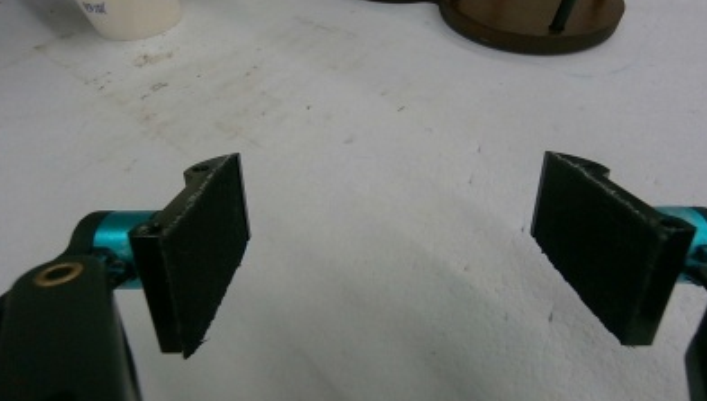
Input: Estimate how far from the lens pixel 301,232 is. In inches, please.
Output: Depth: 5.6 inches.
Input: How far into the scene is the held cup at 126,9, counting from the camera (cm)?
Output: Around 22.5 centimeters.
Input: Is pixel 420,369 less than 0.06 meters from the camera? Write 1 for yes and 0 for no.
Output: 0
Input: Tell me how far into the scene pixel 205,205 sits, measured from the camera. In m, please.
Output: 0.084 meters, roughly.
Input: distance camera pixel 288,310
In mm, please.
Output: Pixel 288,310 sits about 123 millimeters away.
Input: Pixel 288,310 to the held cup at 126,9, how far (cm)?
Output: 20.9 centimeters or so.
